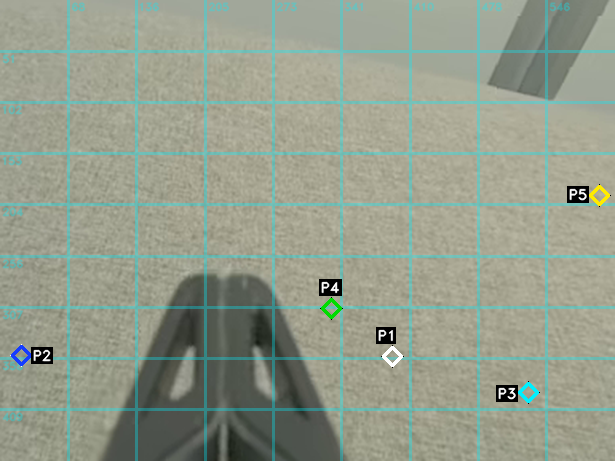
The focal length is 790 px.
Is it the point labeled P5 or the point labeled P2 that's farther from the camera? the point labeled P5
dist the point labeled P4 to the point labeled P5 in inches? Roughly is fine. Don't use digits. seven inches
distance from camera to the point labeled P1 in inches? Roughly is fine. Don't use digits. ten inches
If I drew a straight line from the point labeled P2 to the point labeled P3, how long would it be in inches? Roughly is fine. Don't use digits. six inches
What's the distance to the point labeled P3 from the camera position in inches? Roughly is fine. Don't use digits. ten inches
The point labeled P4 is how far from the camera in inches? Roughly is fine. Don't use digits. ten inches
